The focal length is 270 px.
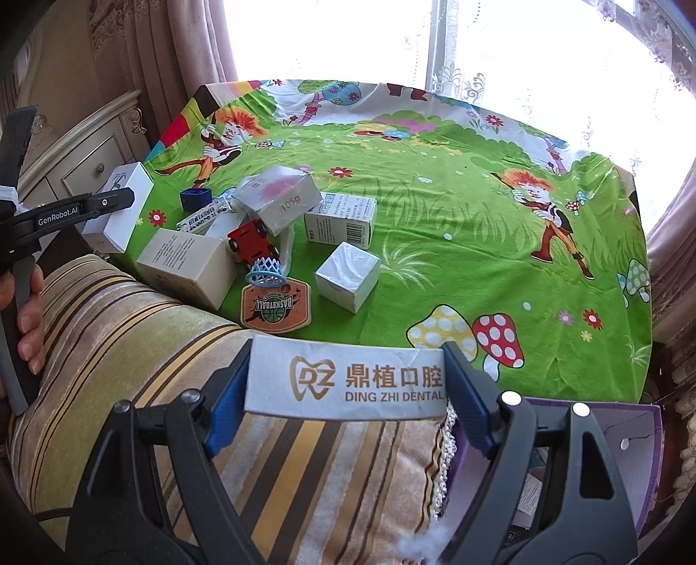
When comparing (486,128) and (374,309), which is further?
(486,128)

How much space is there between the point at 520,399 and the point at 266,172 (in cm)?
30.4

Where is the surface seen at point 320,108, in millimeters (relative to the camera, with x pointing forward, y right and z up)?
(563, -78, 393)

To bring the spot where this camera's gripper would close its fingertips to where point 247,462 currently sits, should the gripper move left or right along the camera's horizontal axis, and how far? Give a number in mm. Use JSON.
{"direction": "left", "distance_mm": 49}

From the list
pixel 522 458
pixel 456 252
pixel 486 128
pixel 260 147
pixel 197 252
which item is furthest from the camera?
pixel 486 128

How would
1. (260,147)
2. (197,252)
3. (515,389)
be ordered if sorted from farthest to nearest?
(260,147), (197,252), (515,389)

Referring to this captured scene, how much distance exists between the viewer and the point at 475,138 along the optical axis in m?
0.489

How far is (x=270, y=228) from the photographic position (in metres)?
0.241

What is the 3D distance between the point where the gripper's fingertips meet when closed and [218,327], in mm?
107

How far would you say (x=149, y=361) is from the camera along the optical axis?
122 mm

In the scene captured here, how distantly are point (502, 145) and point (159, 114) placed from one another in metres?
0.911

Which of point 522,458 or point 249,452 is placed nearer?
point 522,458

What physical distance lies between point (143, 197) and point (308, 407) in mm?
253

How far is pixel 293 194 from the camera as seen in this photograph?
243 mm

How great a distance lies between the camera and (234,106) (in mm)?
467

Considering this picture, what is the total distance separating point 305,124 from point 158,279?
475mm

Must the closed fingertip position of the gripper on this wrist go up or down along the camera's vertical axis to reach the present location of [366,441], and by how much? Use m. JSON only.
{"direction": "down", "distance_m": 0.052}

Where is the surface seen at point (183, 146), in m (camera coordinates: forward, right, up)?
(0.398, -0.324, 0.236)

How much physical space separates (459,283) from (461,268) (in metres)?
0.020

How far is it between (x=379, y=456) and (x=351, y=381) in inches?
2.44

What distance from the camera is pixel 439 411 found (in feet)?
0.291

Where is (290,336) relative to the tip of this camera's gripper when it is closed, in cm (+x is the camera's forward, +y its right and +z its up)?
(9.0, -5.4, -2.0)

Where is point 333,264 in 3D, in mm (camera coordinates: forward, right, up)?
(227, -16, 5)

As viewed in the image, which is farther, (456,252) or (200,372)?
(456,252)

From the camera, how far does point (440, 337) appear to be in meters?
0.216

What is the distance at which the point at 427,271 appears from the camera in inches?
10.42

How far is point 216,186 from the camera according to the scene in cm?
36.9
